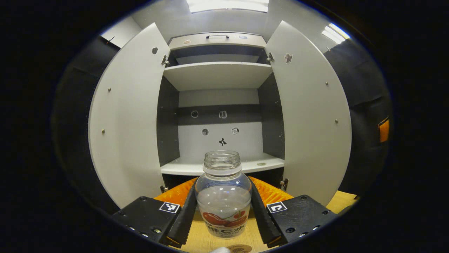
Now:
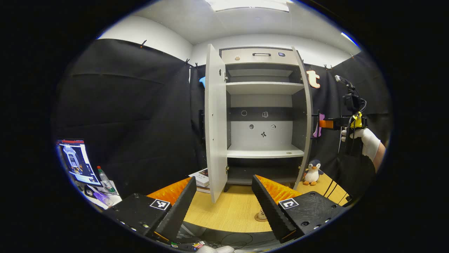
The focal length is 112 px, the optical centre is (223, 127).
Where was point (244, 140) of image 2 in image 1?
[196, 150]
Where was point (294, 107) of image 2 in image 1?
[261, 103]
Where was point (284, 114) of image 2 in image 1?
[249, 114]
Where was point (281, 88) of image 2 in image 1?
[241, 73]
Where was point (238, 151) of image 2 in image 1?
[184, 165]
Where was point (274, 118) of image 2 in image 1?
[235, 120]
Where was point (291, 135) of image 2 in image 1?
[261, 140]
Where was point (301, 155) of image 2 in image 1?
[280, 166]
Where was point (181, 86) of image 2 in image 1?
hidden
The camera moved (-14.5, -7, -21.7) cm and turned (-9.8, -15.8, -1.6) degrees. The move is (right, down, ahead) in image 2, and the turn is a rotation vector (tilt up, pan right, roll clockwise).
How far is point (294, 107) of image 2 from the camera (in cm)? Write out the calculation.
In image 1: (261, 103)
Lens distortion: too large to triangulate
Estimated depth ~ 68.7 cm
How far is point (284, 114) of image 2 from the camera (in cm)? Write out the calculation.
In image 1: (249, 114)
Lens distortion: too large to triangulate
Estimated depth ~ 74.6 cm
